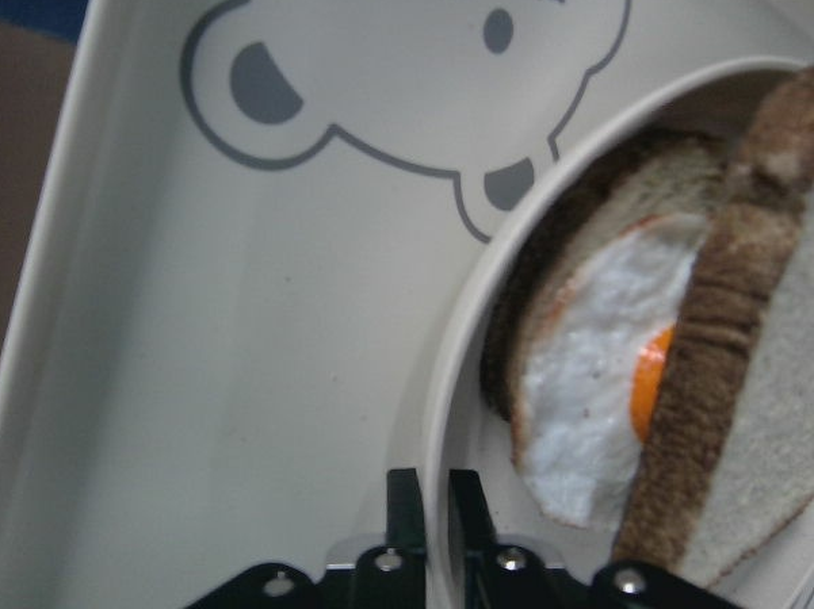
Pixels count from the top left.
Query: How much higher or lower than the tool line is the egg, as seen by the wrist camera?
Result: 0.036 m up relative to the gripper axis.
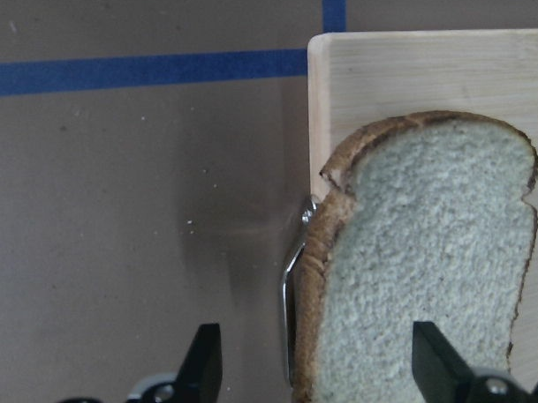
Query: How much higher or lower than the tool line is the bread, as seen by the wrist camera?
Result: 0.042 m up relative to the gripper axis.
